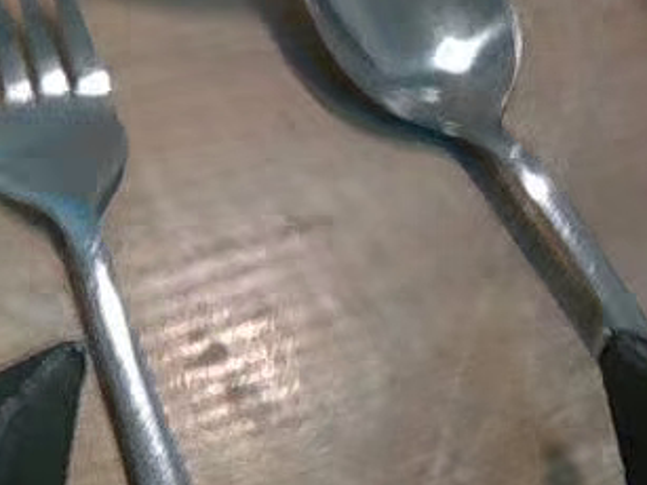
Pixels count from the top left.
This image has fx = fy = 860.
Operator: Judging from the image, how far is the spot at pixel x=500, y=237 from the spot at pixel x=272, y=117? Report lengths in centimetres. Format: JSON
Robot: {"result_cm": 4.2}
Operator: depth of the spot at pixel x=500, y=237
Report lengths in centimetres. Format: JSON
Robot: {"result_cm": 14.0}
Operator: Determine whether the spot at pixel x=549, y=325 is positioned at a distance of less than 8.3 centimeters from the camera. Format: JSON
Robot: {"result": false}
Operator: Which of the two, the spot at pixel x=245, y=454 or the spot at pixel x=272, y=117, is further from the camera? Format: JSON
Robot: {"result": "spot at pixel x=272, y=117"}
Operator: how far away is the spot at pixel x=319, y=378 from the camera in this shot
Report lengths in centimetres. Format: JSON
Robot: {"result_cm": 12.1}
